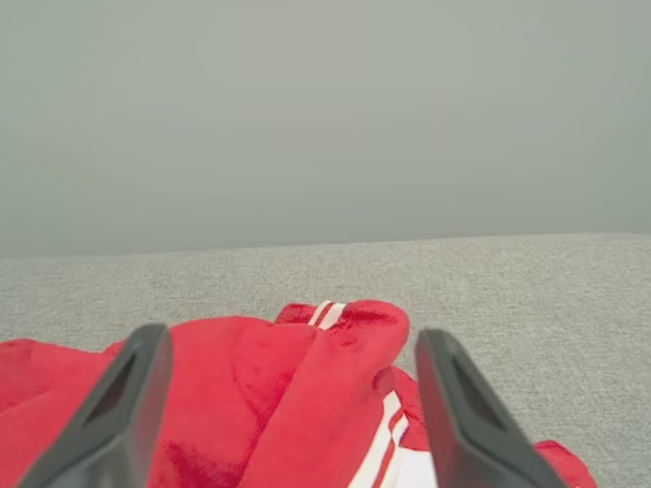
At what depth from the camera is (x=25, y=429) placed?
0.599 feet

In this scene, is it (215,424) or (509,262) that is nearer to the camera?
(215,424)

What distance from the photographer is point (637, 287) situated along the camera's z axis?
1.238 feet

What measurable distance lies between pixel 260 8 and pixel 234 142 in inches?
5.11

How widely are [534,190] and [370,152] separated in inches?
7.04

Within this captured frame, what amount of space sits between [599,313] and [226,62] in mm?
399

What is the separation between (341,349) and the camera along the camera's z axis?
0.23 metres

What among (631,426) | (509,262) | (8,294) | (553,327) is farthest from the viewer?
(509,262)

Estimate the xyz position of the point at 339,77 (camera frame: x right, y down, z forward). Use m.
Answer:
(0.012, -0.157, 0.596)

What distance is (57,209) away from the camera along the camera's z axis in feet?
2.14

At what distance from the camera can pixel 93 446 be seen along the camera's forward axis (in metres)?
0.07

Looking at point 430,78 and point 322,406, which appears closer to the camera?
point 322,406

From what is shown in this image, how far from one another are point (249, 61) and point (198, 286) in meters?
0.29

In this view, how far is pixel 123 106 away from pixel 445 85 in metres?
0.31

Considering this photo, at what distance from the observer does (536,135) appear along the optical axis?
2.082 feet

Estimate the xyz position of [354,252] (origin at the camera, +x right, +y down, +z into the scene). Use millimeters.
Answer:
(19, 7, 424)

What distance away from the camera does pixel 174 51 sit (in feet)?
1.89

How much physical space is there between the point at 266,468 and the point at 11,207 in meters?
0.59

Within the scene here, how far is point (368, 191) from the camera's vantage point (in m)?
0.66

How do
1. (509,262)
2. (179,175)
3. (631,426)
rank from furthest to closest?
(179,175) → (509,262) → (631,426)

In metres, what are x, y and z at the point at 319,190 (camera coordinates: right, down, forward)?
(-0.007, -0.056, 0.654)

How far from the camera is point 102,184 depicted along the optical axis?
2.100ft
